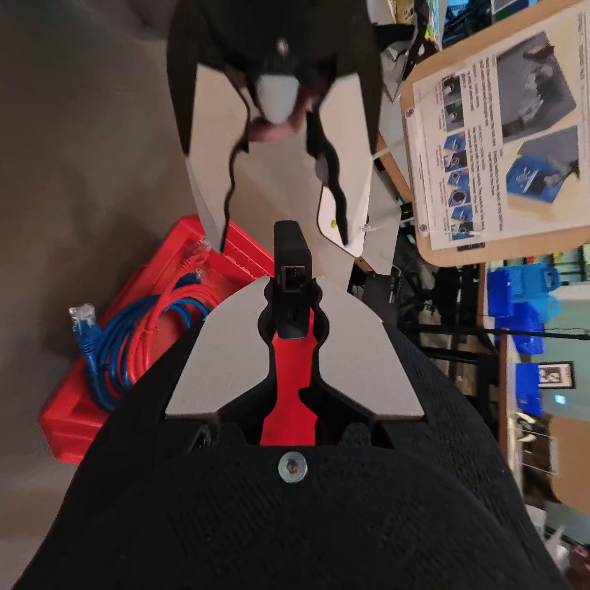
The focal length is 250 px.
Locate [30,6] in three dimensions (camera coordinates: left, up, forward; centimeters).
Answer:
(23.9, 26.1, 22.4)

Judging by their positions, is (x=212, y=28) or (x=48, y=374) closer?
(x=212, y=28)

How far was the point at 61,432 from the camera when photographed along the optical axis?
0.17 m

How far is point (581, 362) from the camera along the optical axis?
2657 millimetres

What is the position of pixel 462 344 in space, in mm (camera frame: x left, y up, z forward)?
(-2386, -710, 3517)

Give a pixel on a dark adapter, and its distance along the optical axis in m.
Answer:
[292,284], 0.125 m

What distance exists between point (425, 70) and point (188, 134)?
0.48m

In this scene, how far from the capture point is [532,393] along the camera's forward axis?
4.677ft

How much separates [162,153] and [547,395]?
4.01m

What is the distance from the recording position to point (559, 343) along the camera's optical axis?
2808 mm

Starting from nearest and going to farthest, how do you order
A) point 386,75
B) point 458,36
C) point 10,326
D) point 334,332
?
point 334,332 → point 10,326 → point 386,75 → point 458,36

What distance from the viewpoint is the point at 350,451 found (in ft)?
0.17

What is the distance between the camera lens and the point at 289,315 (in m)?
0.13

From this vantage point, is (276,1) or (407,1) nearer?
(276,1)

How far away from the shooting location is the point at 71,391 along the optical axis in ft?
0.64

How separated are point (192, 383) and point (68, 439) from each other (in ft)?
0.58

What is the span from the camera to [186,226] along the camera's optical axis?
0.861ft

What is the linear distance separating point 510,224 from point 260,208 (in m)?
0.40
